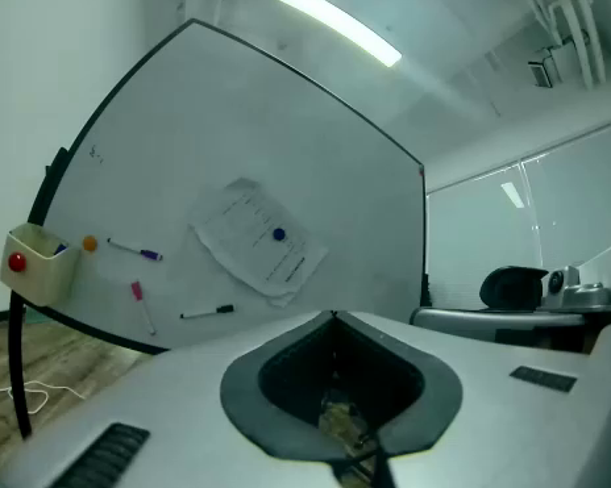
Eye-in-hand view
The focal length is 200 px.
| closer to camera (the point at (377,171) vs the paper at pixel (256,238)) | The paper at pixel (256,238). |
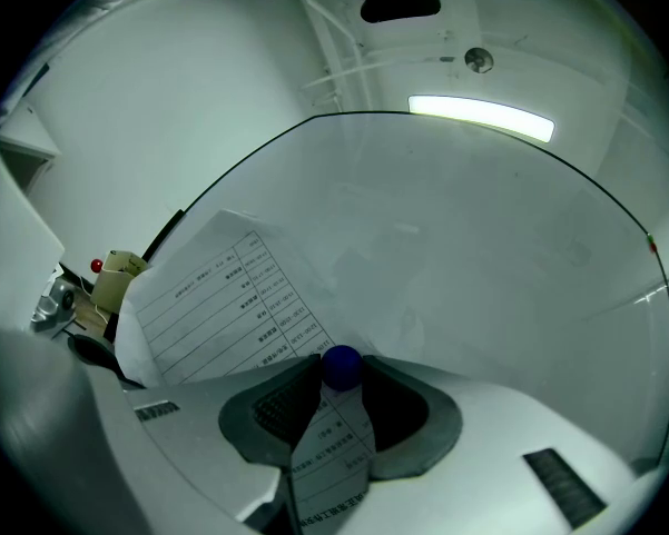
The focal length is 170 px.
| closer to camera (the round blue magnet at pixel (341,366) vs the point at (247,199)) | The round blue magnet at pixel (341,366). |
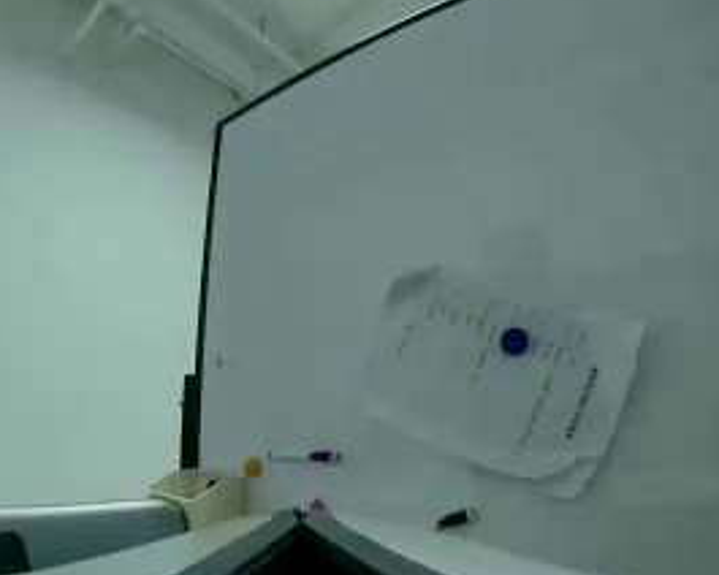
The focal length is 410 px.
| closer to camera (the point at (345,305) vs the paper at pixel (508,378)) | The paper at pixel (508,378). |
